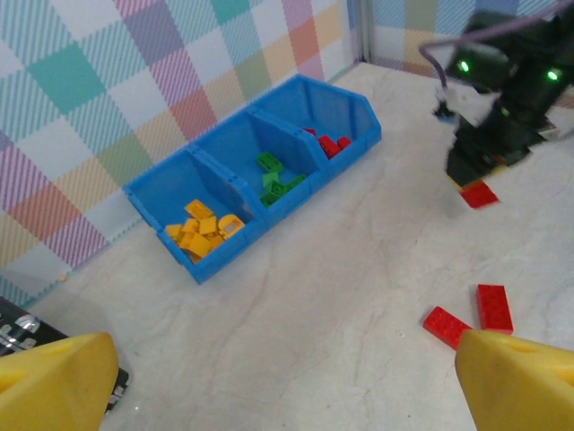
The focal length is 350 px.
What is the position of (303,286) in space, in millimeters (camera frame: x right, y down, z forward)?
(35, 112, 564)

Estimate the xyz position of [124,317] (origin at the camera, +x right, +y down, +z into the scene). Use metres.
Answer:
(-0.273, 0.174, 0.605)

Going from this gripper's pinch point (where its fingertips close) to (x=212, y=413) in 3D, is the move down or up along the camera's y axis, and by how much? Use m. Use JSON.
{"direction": "down", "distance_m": 0.228}

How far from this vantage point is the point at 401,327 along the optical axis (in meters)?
0.486

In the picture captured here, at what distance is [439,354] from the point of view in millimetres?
452

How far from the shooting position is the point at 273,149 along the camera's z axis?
75.4 cm

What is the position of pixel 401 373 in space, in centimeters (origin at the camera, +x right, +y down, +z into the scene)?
(15.3, 20.0, 44.7)

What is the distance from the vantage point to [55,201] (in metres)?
0.657

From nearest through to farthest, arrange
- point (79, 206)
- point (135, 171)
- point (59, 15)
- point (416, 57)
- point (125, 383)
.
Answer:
1. point (125, 383)
2. point (59, 15)
3. point (79, 206)
4. point (135, 171)
5. point (416, 57)

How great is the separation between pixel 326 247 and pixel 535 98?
35.2 cm

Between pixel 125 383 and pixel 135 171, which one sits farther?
pixel 135 171

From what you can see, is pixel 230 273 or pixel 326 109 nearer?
pixel 230 273

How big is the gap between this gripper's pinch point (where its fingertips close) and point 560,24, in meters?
0.414

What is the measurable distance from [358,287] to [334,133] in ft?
1.295

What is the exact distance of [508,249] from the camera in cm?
52.4

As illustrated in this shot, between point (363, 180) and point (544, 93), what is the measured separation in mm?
345

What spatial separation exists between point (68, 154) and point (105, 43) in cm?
20.8

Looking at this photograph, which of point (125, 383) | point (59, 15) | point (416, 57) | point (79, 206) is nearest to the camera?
point (125, 383)

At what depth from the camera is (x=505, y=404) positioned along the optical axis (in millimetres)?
74

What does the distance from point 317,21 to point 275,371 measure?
2.697 ft

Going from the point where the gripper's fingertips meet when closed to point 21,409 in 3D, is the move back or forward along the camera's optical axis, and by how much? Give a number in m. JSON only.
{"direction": "back", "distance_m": 0.032}

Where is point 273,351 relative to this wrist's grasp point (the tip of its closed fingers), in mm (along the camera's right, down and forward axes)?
(-14, 159, 412)

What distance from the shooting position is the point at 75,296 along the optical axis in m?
0.664

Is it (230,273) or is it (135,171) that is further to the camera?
(135,171)

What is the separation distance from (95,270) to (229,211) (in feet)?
0.957

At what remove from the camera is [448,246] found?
0.551m

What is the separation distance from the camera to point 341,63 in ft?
3.318
